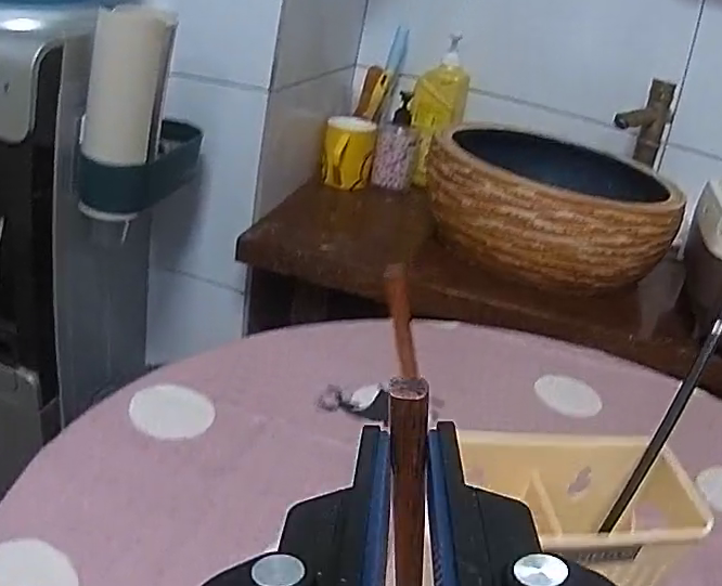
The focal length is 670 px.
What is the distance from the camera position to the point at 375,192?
1101 mm

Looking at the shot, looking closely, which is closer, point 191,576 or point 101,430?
point 191,576

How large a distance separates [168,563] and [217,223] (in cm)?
61.7

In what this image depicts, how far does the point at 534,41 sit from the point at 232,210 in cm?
60.6

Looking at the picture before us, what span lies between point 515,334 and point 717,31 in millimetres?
721

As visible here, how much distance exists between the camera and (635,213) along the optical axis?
2.510 ft

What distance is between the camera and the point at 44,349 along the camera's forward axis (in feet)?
2.518

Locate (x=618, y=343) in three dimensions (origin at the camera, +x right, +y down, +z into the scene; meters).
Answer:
(0.316, 0.064, 0.774)

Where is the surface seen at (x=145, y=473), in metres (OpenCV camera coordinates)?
(-0.157, 0.131, 0.453)

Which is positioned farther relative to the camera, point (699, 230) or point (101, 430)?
point (699, 230)

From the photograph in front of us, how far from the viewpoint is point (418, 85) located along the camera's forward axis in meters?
1.101

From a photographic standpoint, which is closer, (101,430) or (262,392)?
(101,430)

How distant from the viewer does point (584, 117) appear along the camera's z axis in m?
1.113

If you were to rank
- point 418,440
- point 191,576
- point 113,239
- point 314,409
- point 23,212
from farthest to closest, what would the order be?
1. point 113,239
2. point 23,212
3. point 314,409
4. point 191,576
5. point 418,440

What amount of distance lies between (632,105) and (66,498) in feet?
3.504

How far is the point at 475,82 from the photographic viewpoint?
3.733 ft

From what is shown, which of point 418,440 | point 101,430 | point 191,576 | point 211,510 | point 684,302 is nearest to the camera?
point 418,440

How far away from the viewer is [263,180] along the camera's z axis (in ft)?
2.986

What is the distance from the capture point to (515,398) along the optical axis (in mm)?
620

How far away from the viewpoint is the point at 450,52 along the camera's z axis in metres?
1.091

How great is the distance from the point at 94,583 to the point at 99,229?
0.489 meters

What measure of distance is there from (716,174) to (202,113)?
0.898 meters

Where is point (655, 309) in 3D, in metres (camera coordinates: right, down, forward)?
(0.406, 0.024, 0.858)
